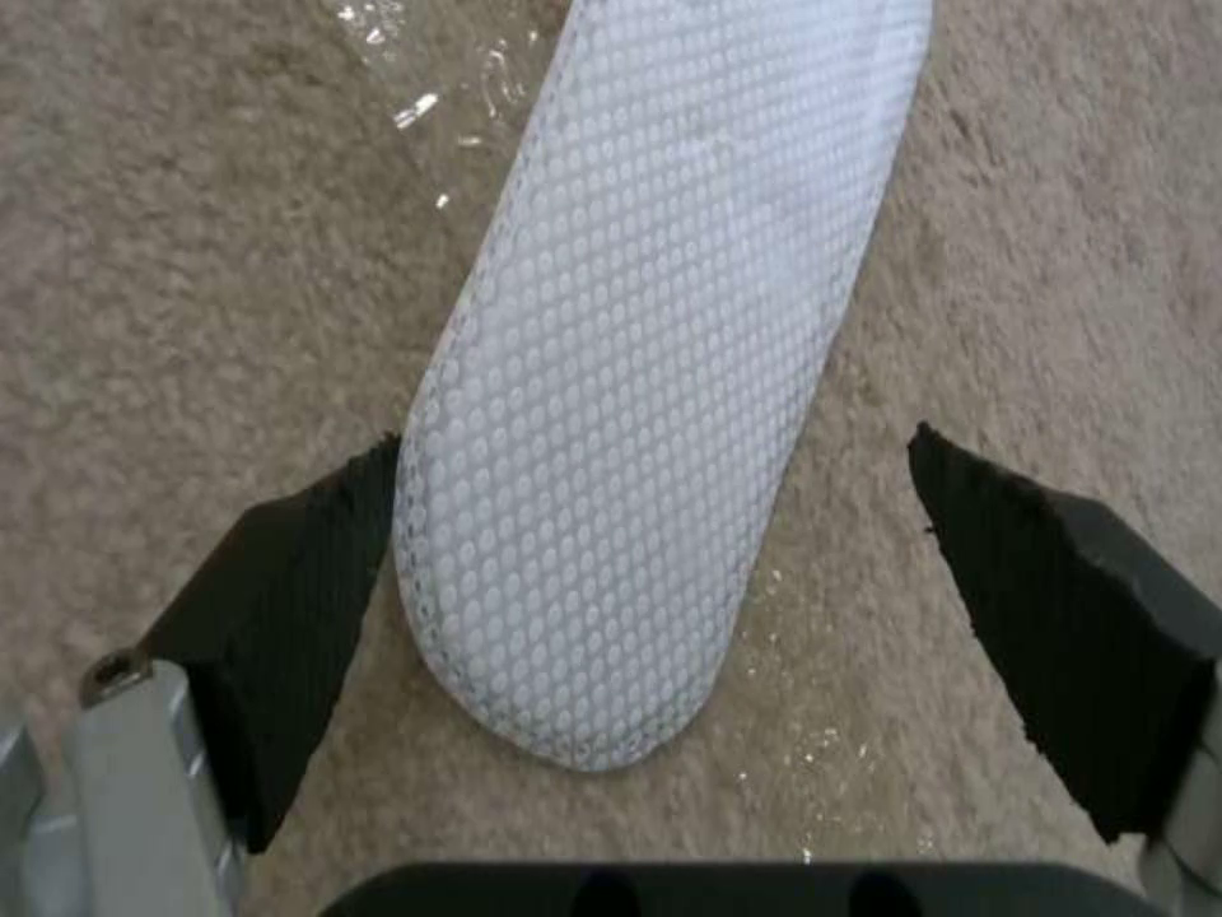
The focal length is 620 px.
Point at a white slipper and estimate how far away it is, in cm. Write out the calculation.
Location: (662, 382)
Edge pixels: (465, 284), (809, 405)
Apparent size = sqrt((809 - 465)**2 + (405 - 284)**2) = 365 px
True size ~ 8.5 cm
Distance = focal length * true size / apparent size = 620 * 8.5 / 365 = 14.4 cm
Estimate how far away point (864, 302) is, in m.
0.178
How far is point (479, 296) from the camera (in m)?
0.121
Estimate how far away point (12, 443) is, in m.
0.094
